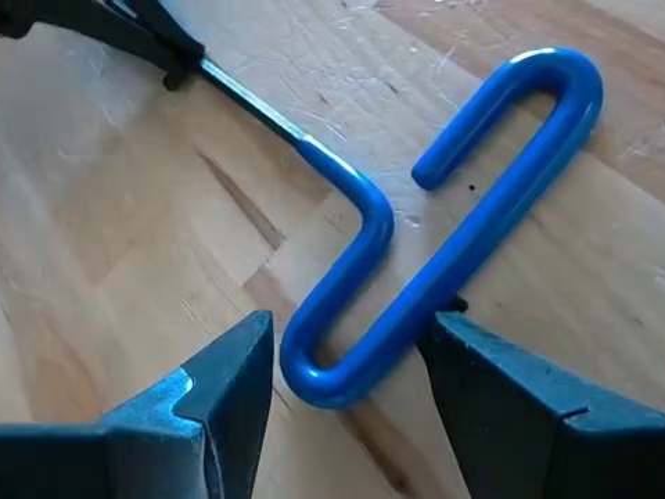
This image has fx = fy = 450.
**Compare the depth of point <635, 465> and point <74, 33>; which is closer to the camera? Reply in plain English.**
Between point <74, 33> and point <635, 465>, the nearer to the camera turns out to be point <635, 465>.

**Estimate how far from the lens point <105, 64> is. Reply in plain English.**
The camera sees point <105, 64> at a depth of 6.2 inches.

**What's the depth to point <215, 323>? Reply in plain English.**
The depth of point <215, 323> is 4.7 inches.

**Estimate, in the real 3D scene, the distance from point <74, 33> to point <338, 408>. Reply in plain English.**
The Euclidean distance from point <74, 33> to point <338, 408> measures 6.7 inches.

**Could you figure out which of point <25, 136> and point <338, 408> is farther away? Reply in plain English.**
Of point <25, 136> and point <338, 408>, the one sitting further away is point <25, 136>.

